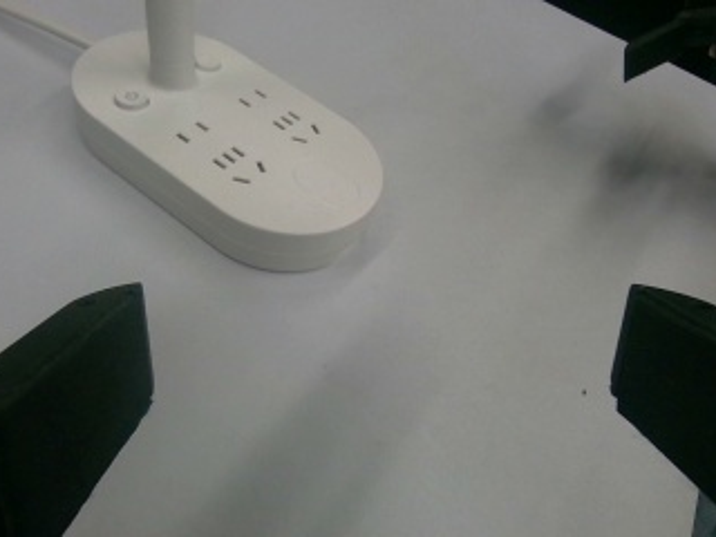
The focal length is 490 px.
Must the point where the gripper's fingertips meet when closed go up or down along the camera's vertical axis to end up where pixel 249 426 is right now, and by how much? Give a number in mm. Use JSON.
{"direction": "down", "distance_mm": 55}

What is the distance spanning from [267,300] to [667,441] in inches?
6.78

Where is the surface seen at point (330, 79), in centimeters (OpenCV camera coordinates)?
(-2.0, -13.4, 34.3)

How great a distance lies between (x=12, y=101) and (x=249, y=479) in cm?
24.2

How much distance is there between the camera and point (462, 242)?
0.280m

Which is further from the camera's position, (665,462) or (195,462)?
(665,462)

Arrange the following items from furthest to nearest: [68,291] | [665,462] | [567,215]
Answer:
[567,215] > [665,462] > [68,291]

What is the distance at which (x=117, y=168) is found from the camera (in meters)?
0.241

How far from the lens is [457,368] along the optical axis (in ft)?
0.754

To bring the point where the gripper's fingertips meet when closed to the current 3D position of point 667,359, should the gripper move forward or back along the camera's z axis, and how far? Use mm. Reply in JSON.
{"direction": "back", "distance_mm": 34}

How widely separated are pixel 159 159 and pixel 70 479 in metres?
0.182

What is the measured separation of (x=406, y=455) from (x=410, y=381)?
0.033 meters

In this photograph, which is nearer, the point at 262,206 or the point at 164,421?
the point at 164,421

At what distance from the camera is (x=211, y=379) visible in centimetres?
19.7

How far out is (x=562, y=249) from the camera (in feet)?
0.977

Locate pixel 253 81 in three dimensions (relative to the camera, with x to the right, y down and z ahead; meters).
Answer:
(-0.059, -0.105, 0.271)

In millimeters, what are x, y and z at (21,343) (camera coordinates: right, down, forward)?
(-48, 11, 67)

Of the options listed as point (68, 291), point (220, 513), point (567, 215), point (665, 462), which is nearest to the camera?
point (220, 513)

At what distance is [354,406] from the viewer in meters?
0.206

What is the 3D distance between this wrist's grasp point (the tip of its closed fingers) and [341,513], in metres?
0.107

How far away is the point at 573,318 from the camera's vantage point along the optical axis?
0.875ft

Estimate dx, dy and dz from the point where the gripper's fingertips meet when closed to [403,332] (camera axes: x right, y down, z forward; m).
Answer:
(0.017, 0.023, 0.120)

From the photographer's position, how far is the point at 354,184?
24.1 centimetres

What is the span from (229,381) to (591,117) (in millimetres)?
357

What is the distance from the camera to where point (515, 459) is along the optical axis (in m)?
0.210

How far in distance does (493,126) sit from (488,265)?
0.134 meters

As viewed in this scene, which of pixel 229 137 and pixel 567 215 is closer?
pixel 229 137
